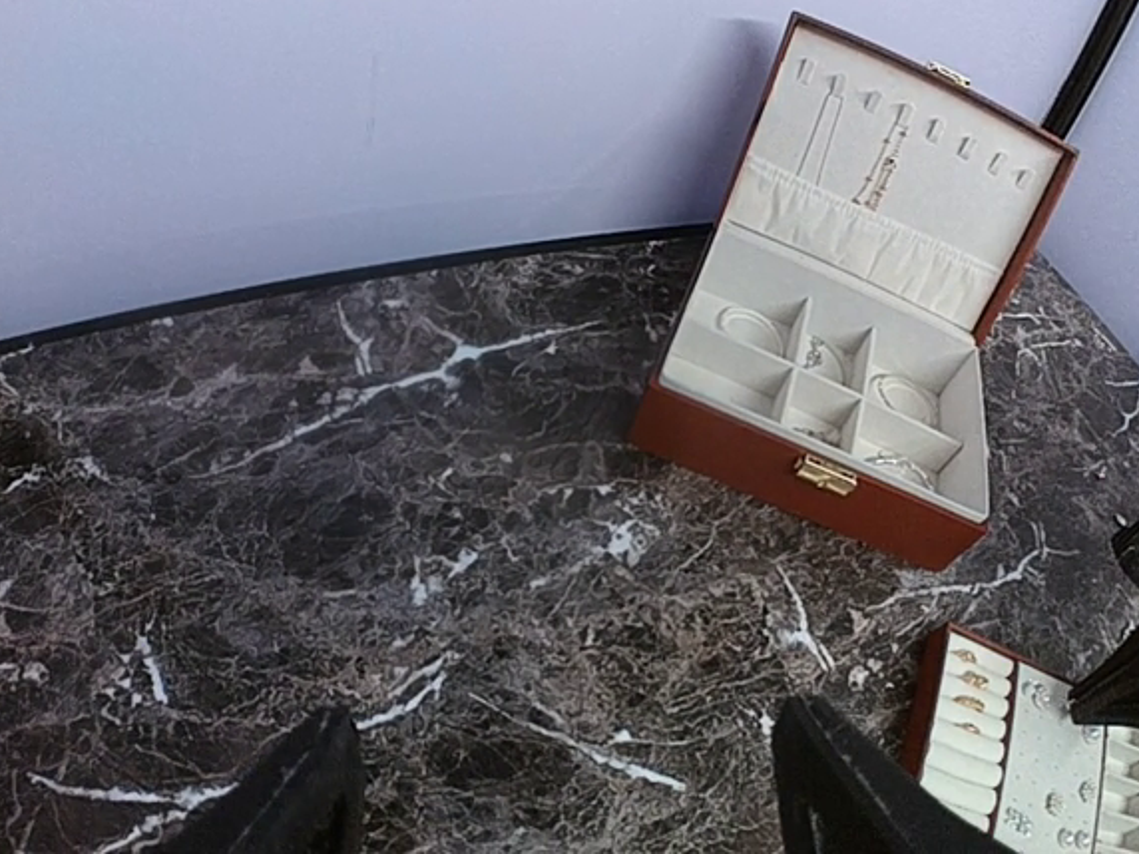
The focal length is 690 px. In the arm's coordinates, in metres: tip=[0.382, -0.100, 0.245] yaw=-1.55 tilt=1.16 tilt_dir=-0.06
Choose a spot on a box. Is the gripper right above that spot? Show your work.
Box: at (817, 385)
Going straight down, the gripper lands at: (479, 835)
Gap right in the picture: about 0.209 m
Gap up in the picture: about 0.268 m
Picture right, in the arm's axes = (cos(yaw), sin(yaw)) = (cos(-1.55), sin(-1.55)) = (0.021, -1.000)
Picture up, in the arm's axes = (-sin(yaw), cos(yaw)) = (1.000, 0.021)
Move = gap right * picture right + gap up * picture up = 0.209 * (0.021, -1.000) + 0.268 * (1.000, 0.021) = (0.272, -0.203) m
New position = tip + move = (0.382, -0.100) + (0.272, -0.203) = (0.654, -0.303) m
Distance to move = sqrt(0.272^2 + (-0.203)^2) = 0.339 m
Lined up (within 0.02 m)? 0.339 >= 0.02, so no
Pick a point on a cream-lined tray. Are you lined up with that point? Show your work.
Cream-lined tray: at (1042, 783)
Going straight down, the gripper lands at: (479, 835)
Gap right in the picture: about 0.317 m
Gap up in the picture: about -0.012 m (as if seen from straight overhead; perspective puts the point's pixel above the landing spot)
Picture right, in the arm's axes = (cos(yaw), sin(yaw)) = (cos(-1.55), sin(-1.55)) = (0.021, -1.000)
Picture up, in the arm's axes = (-sin(yaw), cos(yaw)) = (1.000, 0.021)
Move = gap right * picture right + gap up * picture up = 0.317 * (0.021, -1.000) + (-0.012) * (1.000, 0.021) = (-0.005, -0.317) m
New position = tip + move = (0.382, -0.100) + (-0.005, -0.317) = (0.377, -0.417) m
Distance to move = sqrt((-0.005)^2 + (-0.317)^2) = 0.317 m
Lined up (within 0.02 m)? 0.317 >= 0.02, so no
